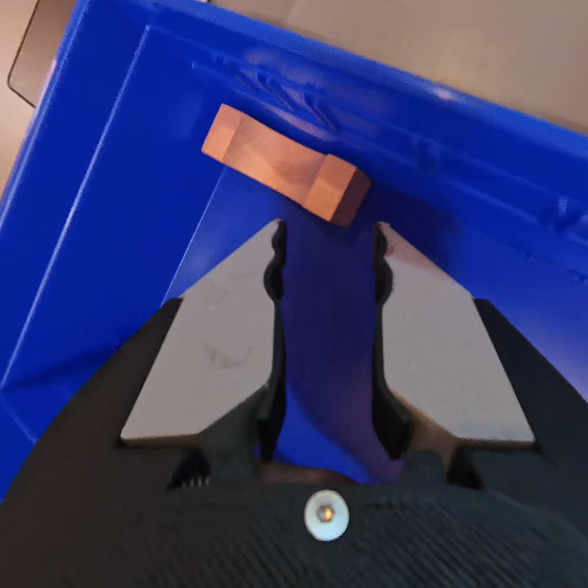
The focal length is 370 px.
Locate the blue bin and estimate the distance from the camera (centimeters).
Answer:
(49, 247), 18.7 centimeters

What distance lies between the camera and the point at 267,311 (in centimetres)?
9.2

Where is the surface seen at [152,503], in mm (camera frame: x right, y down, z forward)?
(-19, 29, 57)

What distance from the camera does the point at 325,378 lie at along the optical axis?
0.696ft

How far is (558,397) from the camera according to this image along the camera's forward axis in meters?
0.067

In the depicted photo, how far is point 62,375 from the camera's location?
23.5 cm

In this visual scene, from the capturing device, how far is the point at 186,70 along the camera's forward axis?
17.7cm

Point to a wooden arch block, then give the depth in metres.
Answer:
[284,163], 0.177 metres

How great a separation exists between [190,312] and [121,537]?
0.158 feet

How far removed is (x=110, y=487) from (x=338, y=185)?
13.9cm

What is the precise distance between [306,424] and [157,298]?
4.99 inches

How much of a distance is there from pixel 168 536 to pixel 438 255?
6.43 inches

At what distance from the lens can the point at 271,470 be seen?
22.4 centimetres

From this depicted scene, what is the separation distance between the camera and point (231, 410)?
7.1 centimetres

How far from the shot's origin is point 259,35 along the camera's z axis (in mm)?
106

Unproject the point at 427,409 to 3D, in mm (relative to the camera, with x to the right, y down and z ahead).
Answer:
(25, 21, 68)

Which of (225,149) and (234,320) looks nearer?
(234,320)
